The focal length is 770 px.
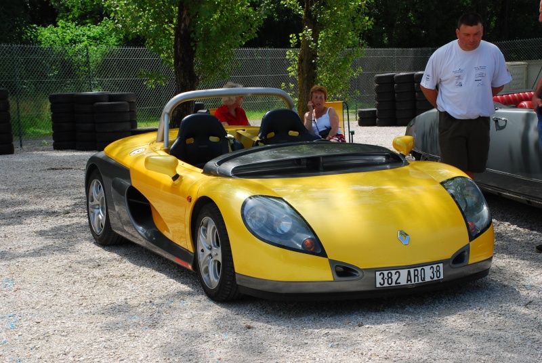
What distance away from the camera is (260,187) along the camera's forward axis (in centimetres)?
487

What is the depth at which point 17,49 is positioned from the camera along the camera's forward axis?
59.1ft

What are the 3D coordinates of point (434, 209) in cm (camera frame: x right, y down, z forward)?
(101, 17, 477)

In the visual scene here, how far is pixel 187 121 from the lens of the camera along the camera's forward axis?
6.30 metres

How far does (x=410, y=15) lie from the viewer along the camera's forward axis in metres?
39.7

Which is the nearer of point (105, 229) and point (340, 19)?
point (105, 229)

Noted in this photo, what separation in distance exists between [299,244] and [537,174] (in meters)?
2.89

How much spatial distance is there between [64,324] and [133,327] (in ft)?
1.49

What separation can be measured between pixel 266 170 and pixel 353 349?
1721 mm

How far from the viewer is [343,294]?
14.5 ft

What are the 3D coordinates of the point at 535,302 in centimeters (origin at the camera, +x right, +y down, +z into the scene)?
(162, 74, 471)

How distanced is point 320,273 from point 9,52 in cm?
1821

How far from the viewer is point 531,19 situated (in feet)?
134

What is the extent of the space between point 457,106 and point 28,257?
3.83 meters

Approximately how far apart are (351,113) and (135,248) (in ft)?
64.5

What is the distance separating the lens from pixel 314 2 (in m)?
14.3

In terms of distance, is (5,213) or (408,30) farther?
(408,30)

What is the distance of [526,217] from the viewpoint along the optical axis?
295 inches

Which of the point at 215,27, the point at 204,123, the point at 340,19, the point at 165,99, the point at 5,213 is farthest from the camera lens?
the point at 165,99

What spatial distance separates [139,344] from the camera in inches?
164

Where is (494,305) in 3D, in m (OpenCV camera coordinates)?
(1.35, 0.75, 4.66)

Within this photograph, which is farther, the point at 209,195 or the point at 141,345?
the point at 209,195

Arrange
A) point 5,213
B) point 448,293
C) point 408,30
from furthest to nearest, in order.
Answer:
point 408,30
point 5,213
point 448,293
